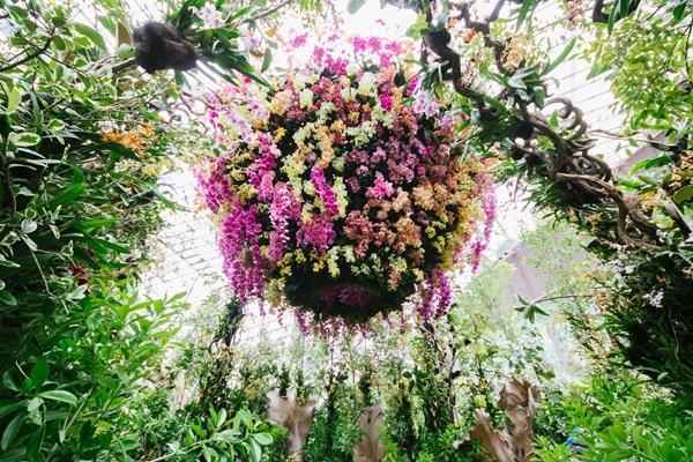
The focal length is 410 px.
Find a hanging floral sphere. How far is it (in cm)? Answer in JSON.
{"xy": [344, 188], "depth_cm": 324.2}
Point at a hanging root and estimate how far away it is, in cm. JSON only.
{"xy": [163, 49], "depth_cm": 195.0}
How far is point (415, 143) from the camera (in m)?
3.431
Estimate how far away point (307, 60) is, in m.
3.670
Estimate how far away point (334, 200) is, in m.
3.097
